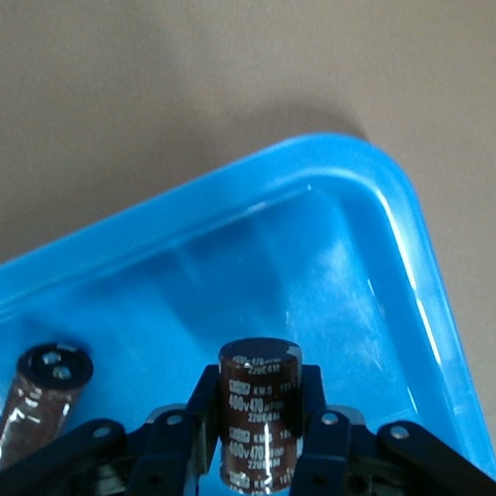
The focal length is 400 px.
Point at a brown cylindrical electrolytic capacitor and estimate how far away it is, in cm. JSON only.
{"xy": [52, 376], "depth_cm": 17.1}
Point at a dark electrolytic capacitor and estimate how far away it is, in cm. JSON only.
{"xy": [260, 367], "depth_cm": 12.6}
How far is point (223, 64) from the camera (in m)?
0.151
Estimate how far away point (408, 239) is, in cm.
14.5
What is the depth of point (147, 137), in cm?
15.9
